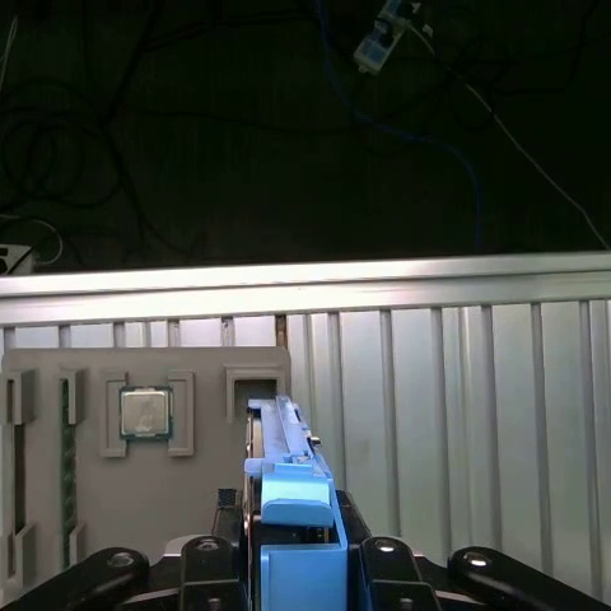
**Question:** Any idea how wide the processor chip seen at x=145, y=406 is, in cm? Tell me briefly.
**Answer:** The true width of the processor chip seen at x=145, y=406 is 3.4 cm.

